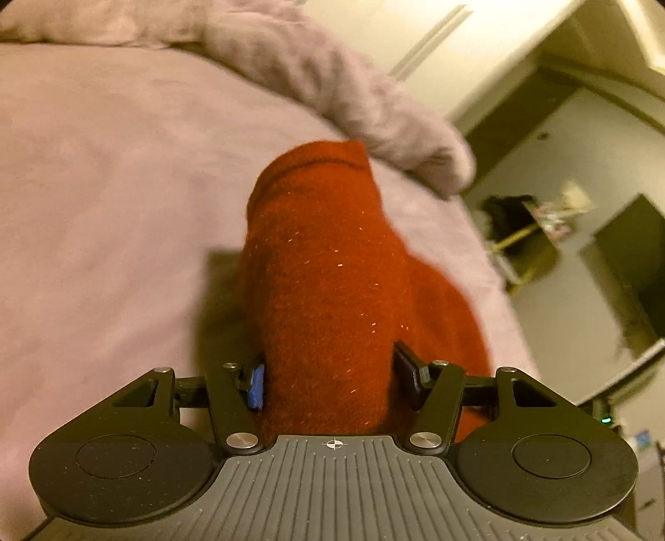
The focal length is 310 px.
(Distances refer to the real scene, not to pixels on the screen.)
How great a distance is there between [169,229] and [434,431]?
259 mm

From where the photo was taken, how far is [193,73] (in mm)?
461

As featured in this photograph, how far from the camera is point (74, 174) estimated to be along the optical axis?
202 mm

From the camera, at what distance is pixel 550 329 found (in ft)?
5.42

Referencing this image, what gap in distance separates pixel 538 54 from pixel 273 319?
4239mm

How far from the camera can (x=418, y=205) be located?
2.251 ft

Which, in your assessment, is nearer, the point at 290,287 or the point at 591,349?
the point at 290,287

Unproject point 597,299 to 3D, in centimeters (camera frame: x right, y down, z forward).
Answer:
(163.0, 14.4, 140.7)

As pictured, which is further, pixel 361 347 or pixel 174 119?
pixel 174 119

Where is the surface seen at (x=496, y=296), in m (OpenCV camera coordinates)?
(0.389, 0.048, 0.671)

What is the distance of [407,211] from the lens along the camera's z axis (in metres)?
0.62

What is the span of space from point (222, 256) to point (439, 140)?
0.65 m

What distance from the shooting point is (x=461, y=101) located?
167.6 cm

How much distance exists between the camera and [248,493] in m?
0.05

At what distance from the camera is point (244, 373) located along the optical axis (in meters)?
0.10

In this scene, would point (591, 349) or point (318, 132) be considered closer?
point (318, 132)

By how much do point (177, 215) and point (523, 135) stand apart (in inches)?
130.20
